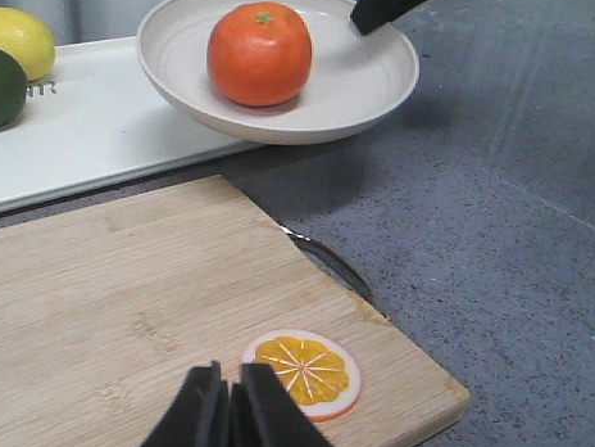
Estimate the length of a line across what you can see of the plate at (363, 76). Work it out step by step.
True span ≈ 19.2 cm
Edges: (139, 56), (418, 70)
Span in pixels = √((418 - 139)² + (70 - 56)²) = 279 px
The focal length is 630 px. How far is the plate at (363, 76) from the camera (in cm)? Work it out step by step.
Distance from the camera = focal length × true span / span in pixels = 630 × 19.2 / 279 = 43.4 cm
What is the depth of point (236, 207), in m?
0.427
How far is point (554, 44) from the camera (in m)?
0.803
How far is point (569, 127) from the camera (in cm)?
60.0
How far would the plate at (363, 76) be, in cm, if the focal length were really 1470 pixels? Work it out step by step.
Distance from the camera = focal length × true span / span in pixels = 1470 × 19.2 / 279 = 101.2 cm
